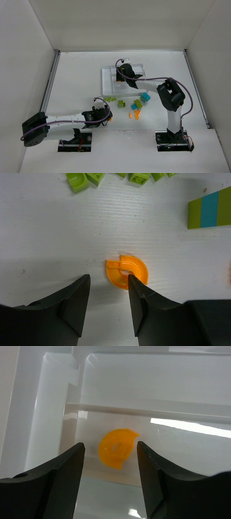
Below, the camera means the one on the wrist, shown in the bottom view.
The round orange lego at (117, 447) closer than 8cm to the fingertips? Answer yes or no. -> yes
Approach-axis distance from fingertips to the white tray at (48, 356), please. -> 14.2cm in the pointing direction.
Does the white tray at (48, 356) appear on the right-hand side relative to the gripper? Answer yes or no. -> no
